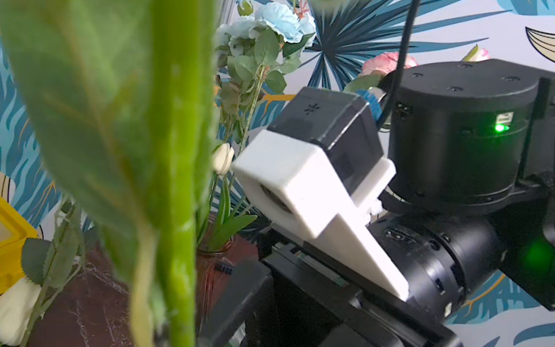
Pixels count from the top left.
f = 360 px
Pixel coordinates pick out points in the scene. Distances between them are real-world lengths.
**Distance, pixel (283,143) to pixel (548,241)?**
about 172 mm

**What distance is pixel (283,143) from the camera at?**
about 137 mm

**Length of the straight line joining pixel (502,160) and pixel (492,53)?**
about 588 mm

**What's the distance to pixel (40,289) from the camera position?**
about 241 mm

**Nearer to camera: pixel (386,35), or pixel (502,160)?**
pixel (502,160)

